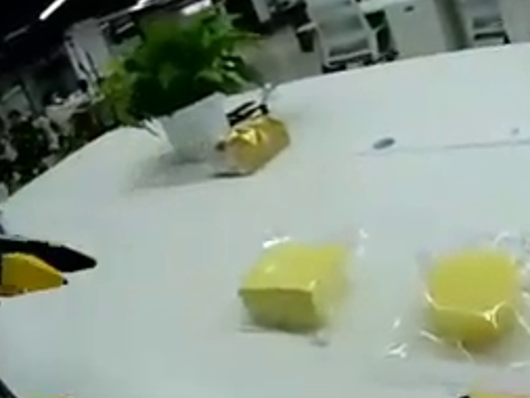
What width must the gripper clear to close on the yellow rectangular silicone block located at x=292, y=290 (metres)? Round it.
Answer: Around 0.10 metres across.
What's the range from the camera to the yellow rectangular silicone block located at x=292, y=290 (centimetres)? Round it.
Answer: I'd say 38 centimetres.
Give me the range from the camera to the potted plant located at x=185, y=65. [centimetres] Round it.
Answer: 88 centimetres from the camera.
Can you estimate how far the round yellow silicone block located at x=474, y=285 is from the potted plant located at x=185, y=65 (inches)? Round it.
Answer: Approximately 30 inches.
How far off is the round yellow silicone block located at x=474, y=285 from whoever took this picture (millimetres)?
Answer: 297 millimetres from the camera.
